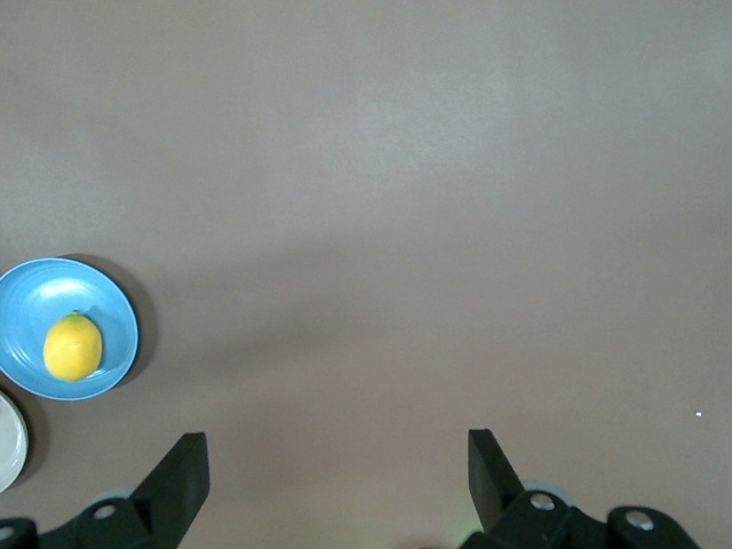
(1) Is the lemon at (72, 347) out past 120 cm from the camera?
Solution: No.
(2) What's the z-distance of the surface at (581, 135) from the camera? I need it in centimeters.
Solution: 58.5 cm.
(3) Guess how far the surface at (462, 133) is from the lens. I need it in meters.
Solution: 0.578 m.
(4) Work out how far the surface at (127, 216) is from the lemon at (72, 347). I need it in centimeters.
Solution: 17.9 cm.
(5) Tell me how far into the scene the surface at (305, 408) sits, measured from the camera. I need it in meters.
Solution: 0.646 m.
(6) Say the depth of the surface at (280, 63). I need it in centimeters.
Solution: 55.4 cm.
